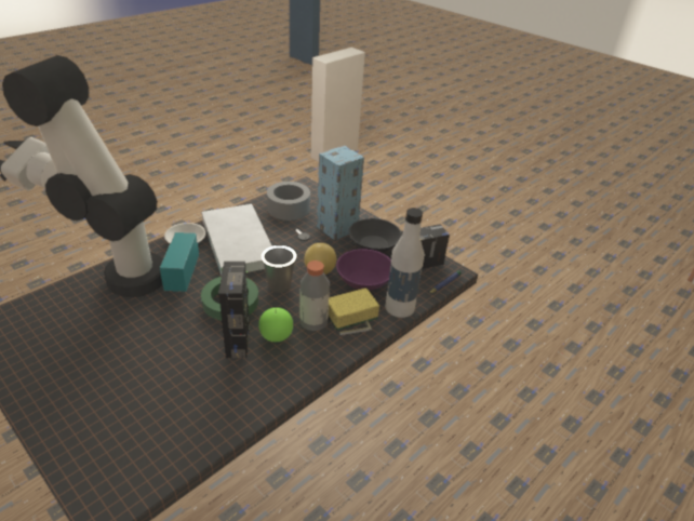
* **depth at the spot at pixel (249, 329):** 42.8 inches
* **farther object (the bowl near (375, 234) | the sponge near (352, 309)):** the bowl
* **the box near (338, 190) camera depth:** 49.7 inches
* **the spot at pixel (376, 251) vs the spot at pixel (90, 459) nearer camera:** the spot at pixel (90, 459)
